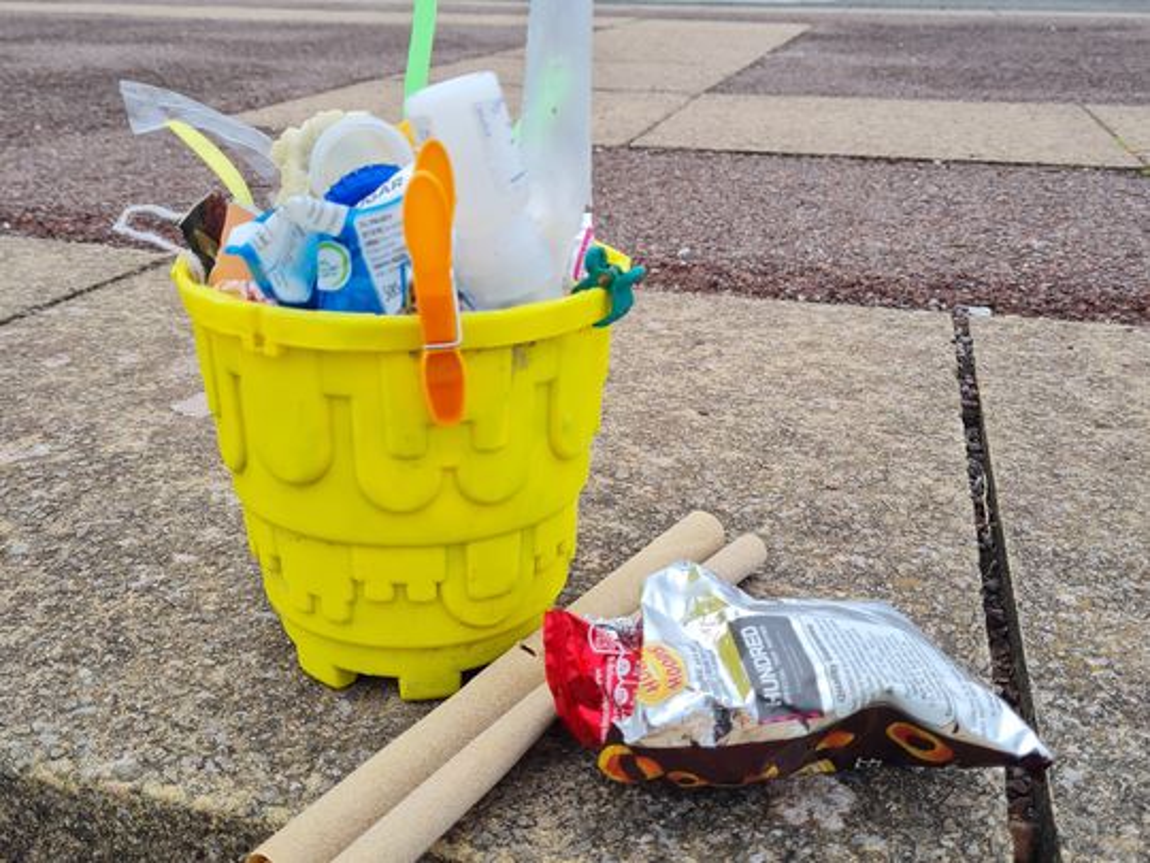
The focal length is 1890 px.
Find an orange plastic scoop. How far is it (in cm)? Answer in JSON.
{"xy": [435, 292], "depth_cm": 77.1}
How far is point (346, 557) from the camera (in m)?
0.87
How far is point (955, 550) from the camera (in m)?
1.04
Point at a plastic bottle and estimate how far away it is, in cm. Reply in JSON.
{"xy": [486, 194], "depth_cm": 82.0}
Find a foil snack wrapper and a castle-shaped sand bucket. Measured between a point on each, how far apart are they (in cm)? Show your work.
Foil snack wrapper: pixel (769, 687), depth ≈ 79.6 cm
Castle-shaped sand bucket: pixel (403, 480), depth ≈ 83.7 cm
Offset in the image plane ≈ 18.0 cm
Depth offset = 83.7 - 79.6 = 4.1 cm
Straight-line distance = √(offset in the image plane² + depth offset²) = √(18.0² + 4.1²) = 18.5 cm
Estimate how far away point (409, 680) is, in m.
0.91
